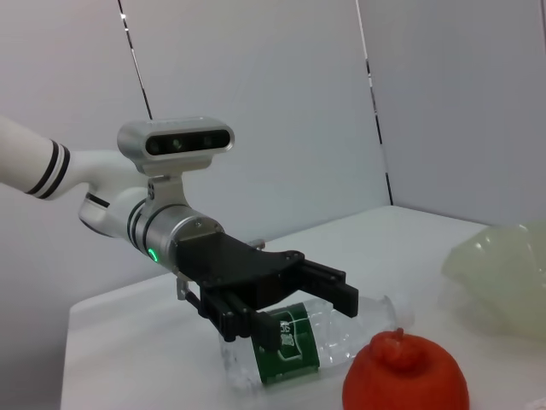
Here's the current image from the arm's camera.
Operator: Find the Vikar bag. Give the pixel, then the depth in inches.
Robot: I can't find the Vikar bag in this picture.
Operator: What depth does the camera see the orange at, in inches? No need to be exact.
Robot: 14 inches
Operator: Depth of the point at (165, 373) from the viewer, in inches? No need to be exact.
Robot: 21 inches
